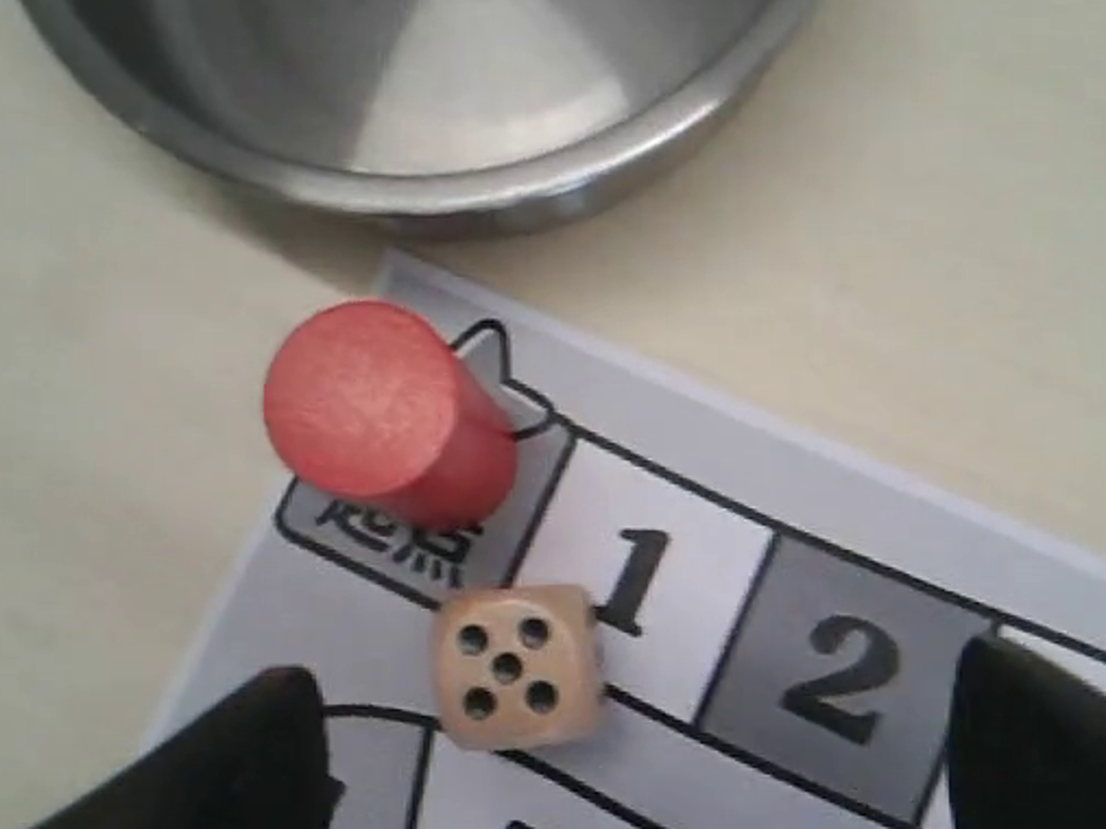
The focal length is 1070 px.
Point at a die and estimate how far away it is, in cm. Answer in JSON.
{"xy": [515, 653], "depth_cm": 19.5}
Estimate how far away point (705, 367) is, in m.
0.230
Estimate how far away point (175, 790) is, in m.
0.088
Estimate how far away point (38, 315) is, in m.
0.246
